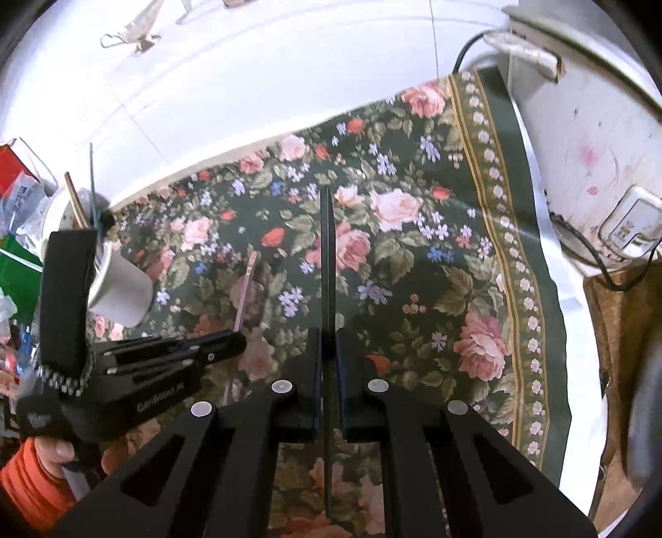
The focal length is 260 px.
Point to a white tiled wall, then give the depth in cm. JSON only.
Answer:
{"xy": [248, 75], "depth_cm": 24.3}

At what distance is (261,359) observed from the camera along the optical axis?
8.40 inches

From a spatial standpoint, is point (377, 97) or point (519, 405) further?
point (377, 97)

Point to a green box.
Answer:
(16, 255)

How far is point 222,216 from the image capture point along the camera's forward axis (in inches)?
12.66

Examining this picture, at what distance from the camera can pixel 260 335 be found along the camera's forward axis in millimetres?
224

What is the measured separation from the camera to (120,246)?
15.36 inches

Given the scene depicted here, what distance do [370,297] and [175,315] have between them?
22.6cm

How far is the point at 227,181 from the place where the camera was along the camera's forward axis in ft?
1.152

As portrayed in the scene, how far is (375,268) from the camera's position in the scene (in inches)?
9.00

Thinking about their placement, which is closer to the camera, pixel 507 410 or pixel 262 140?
pixel 507 410

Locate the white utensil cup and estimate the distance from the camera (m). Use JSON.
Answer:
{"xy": [120, 290], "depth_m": 0.240}

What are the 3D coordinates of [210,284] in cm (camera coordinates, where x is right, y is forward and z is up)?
(-13.0, 27.4, -1.2)

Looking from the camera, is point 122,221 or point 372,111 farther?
point 122,221

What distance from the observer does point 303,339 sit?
20.9 cm

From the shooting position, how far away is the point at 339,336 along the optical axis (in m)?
0.111

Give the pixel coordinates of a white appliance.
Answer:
[579,145]

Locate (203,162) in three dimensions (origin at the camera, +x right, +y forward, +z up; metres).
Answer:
(-0.195, 0.357, 0.181)

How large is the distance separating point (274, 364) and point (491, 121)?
0.958 ft

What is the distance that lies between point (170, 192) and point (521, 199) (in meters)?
0.521

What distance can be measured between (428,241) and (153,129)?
429 mm

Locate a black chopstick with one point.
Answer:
(327, 255)

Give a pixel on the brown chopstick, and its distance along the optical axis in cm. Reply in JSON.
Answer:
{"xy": [247, 285], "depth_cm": 25.9}
